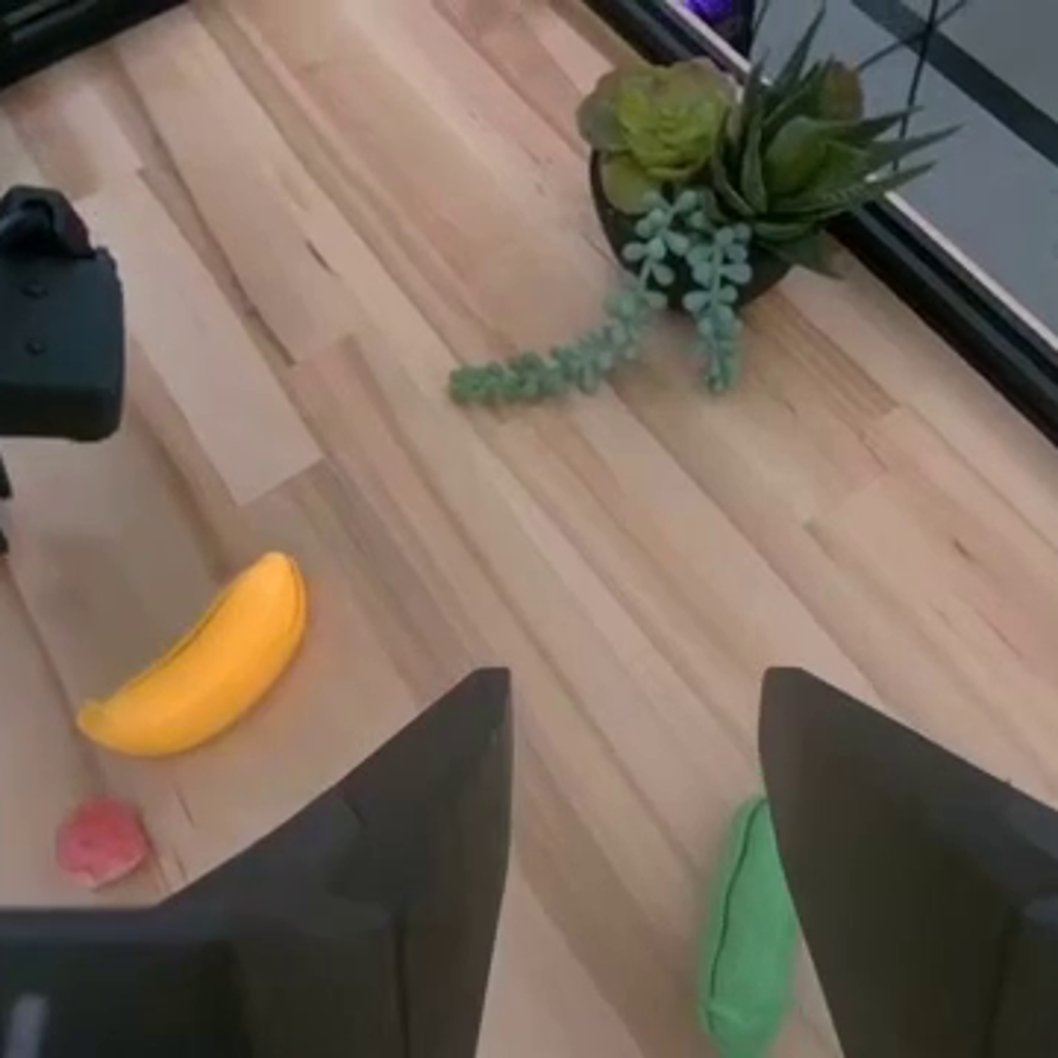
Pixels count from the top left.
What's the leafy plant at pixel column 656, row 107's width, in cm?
About 5.9 centimetres, judging by the image.
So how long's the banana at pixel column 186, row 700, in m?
It's 0.087 metres long.
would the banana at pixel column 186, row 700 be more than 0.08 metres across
No.
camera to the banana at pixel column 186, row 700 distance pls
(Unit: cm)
Roughly 33.6 centimetres.
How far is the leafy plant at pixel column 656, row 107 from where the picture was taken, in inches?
Looks like 14.9 inches.
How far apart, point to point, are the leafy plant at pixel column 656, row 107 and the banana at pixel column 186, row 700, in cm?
Around 28.9 centimetres.
